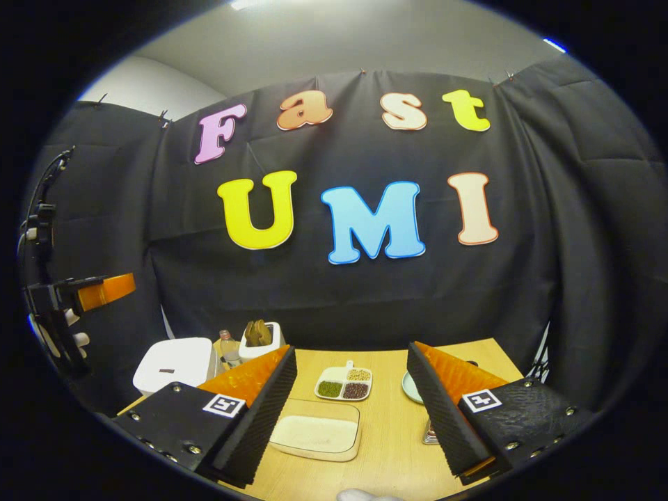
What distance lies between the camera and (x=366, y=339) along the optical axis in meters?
0.794

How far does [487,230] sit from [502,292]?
11.15 inches

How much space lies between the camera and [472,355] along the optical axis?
1.804 feet

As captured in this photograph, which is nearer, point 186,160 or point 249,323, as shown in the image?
point 249,323

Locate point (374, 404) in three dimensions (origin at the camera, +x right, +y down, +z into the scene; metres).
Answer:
(0.094, 0.446, 0.438)

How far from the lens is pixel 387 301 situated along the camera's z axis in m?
0.773

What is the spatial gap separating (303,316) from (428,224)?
23.77 inches

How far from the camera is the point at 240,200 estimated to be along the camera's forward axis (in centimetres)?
77.9

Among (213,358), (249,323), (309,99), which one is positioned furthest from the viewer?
(309,99)

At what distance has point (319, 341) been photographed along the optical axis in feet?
2.673

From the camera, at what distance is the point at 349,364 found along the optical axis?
621mm

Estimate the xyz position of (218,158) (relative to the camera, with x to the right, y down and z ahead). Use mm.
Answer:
(-498, -443, 787)

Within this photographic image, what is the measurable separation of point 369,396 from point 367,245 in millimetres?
549

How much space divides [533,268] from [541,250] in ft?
0.293

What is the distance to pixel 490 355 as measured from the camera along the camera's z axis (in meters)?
0.518

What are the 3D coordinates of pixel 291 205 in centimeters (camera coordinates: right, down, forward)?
(-15.0, -18.0, 77.2)

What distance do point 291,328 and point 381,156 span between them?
2.655 feet

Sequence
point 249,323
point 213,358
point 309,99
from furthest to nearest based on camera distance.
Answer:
point 309,99, point 249,323, point 213,358

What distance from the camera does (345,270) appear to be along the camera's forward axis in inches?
30.85

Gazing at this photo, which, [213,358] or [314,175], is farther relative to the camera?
[314,175]

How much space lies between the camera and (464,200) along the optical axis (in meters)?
0.702

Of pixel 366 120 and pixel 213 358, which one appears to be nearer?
pixel 213 358

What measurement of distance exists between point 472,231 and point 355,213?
43.5 cm
